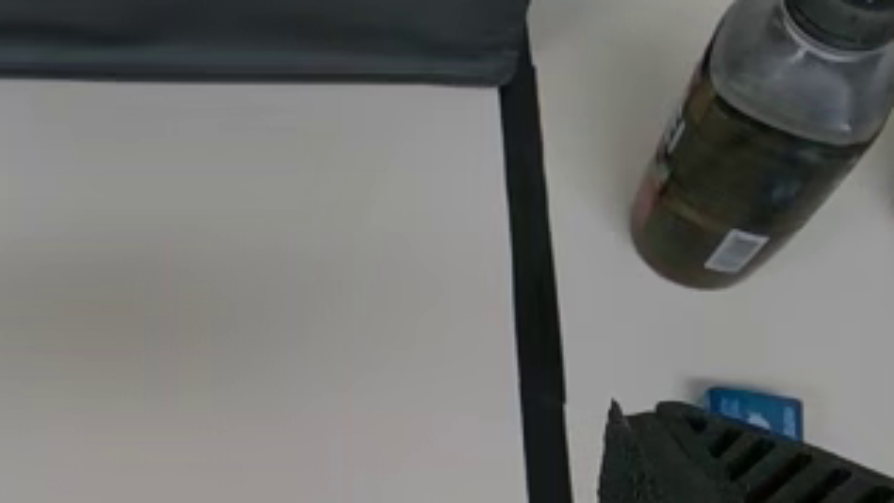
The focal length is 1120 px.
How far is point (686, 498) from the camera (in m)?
0.09
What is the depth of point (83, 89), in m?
0.54
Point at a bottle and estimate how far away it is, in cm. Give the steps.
Location: (796, 83)
Opposite edges: (699, 65), (866, 149)
Apparent span = sqrt((866 - 699)^2 + (149 - 65)^2) = 187 px
Actual span: about 6.6 cm
Depth = focal length * actual span / apparent span = 1120 * 6.6 / 187 = 39.5 cm
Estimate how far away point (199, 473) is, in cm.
45.8
